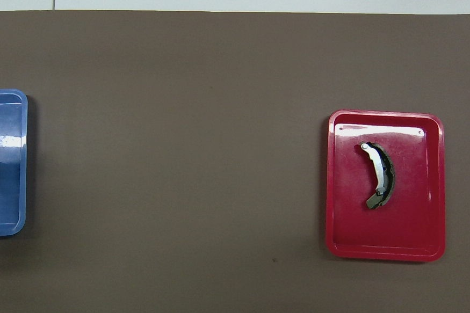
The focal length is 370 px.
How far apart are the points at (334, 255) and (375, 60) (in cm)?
47.2
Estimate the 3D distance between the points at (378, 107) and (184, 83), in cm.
46.5
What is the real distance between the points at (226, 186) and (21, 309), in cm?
53.2
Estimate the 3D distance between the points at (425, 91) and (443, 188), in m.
0.24
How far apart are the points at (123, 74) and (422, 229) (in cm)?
78.4
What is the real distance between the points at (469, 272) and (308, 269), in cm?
36.5
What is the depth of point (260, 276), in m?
0.83
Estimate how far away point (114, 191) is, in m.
0.85
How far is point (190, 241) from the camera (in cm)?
84.1
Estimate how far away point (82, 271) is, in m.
0.83
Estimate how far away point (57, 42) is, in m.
0.89
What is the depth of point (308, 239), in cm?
84.1
